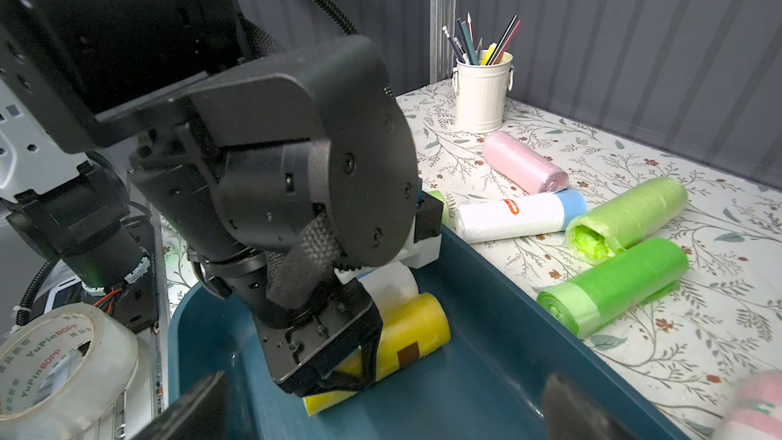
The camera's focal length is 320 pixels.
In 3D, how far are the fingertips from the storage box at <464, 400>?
It's 19.6 cm.
